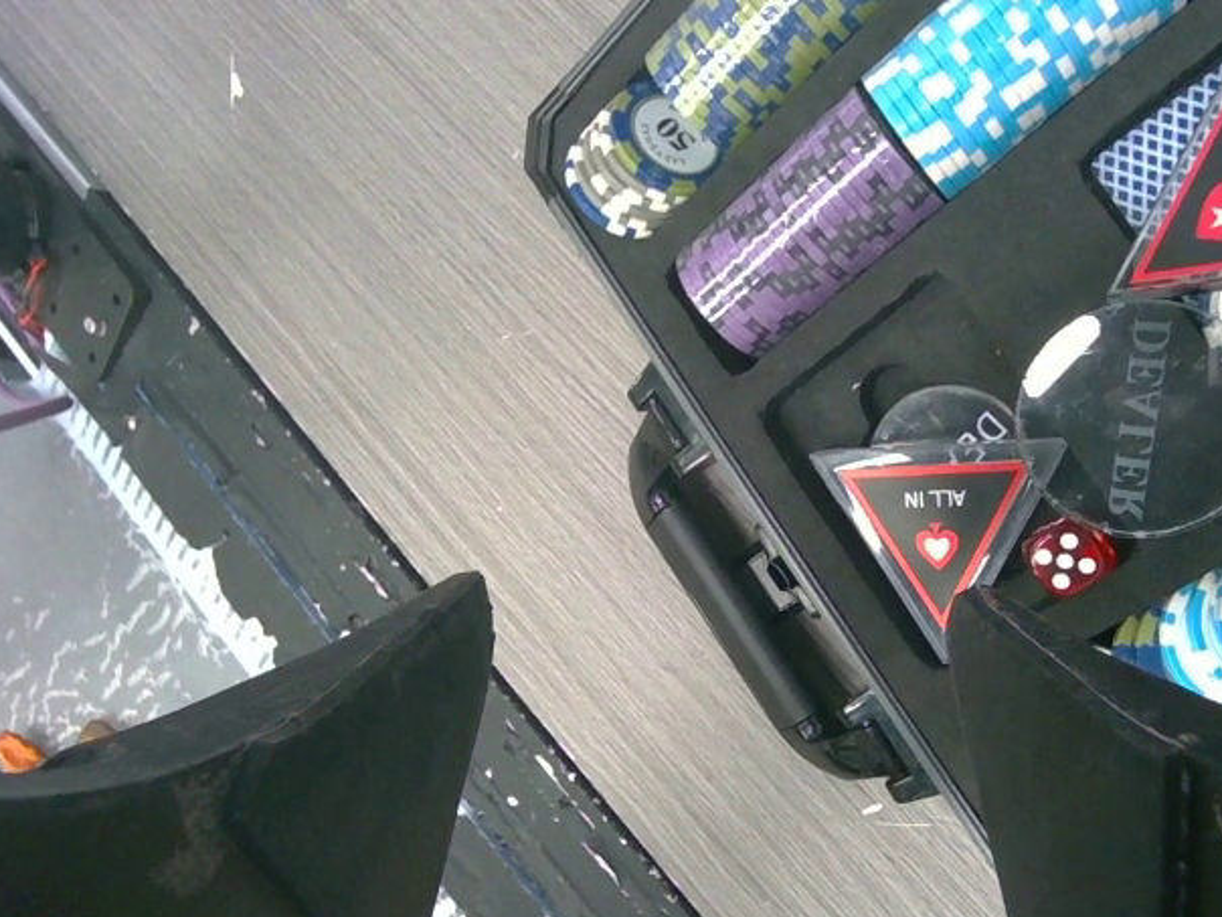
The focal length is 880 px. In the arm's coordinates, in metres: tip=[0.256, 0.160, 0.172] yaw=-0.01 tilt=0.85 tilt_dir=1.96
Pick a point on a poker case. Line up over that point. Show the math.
Poker case: at (1014, 254)
Spot straight below the gripper: (881, 519)
Gap right in the image ≈ 0.036 m
Gap up in the image ≈ 0.071 m
Image right, in the arm's axes = (cos(yaw), sin(yaw)) = (cos(-0.01), sin(-0.01)) = (1.000, -0.010)
Image up, in the arm's axes = (-sin(yaw), cos(yaw)) = (0.010, 1.000)
Move = gap right × image right + gap up × image up = 0.036 × (1.000, -0.010) + 0.071 × (0.010, 1.000) = (0.037, 0.071) m
Target = tip + move = (0.256, 0.160) + (0.037, 0.071) = (0.293, 0.231) m
Length of the move = √(0.037² + 0.071²) = 0.080 m
Lined up before the move (within 0.02 m)? 0.080 ≥ 0.02, so no
